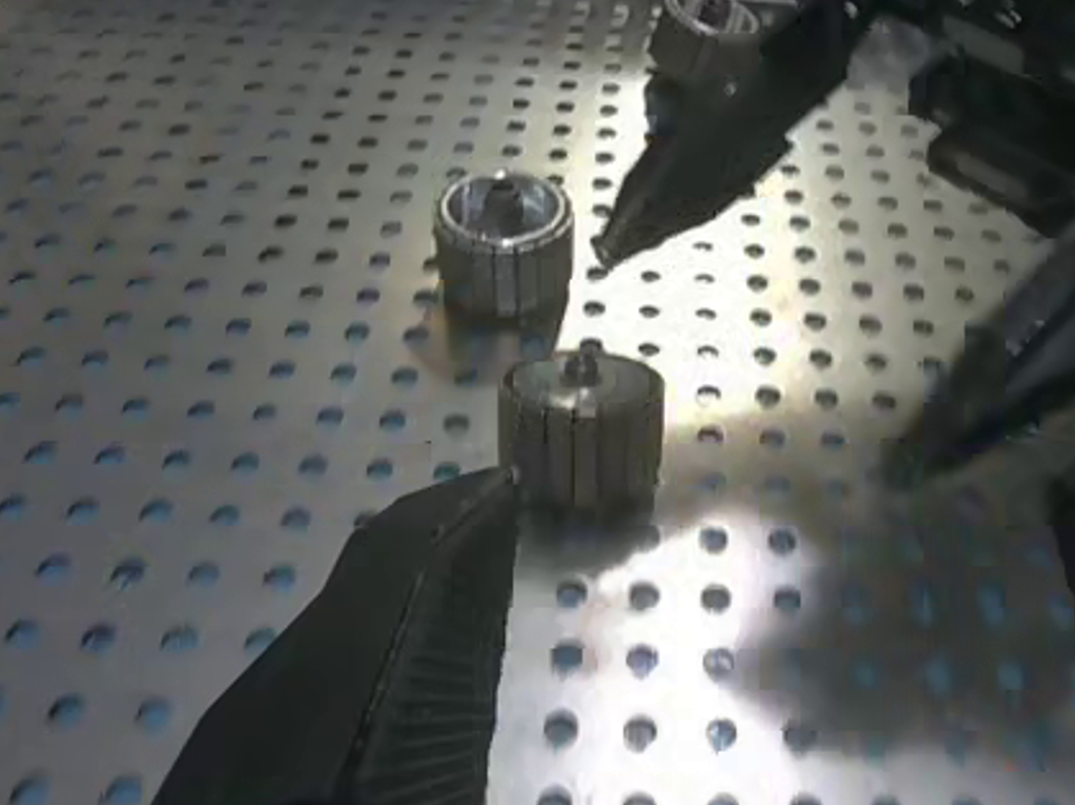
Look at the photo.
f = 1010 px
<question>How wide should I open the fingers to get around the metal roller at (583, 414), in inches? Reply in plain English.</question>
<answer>The width across the metal roller at (583, 414) works out to 1.3 inches.</answer>
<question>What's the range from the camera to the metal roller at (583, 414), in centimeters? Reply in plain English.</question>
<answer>In camera coordinates, the metal roller at (583, 414) has a depth of 19.9 centimeters.</answer>
